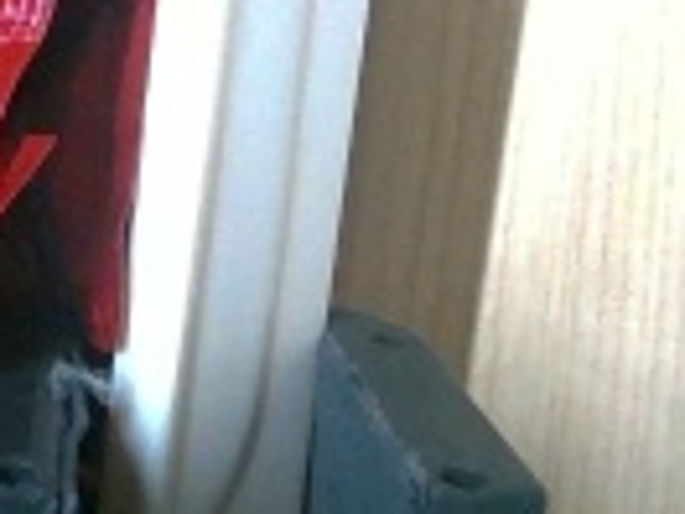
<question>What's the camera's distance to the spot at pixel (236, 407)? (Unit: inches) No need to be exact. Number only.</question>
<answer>4</answer>
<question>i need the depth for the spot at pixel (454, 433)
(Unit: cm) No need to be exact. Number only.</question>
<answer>8</answer>
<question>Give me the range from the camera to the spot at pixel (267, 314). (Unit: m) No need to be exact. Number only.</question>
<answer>0.10</answer>
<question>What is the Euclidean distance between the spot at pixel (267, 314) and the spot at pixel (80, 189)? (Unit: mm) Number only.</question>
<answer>21</answer>
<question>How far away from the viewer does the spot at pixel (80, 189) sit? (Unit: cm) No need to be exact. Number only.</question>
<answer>10</answer>
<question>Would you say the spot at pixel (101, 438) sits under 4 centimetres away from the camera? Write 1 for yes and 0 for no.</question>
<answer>0</answer>
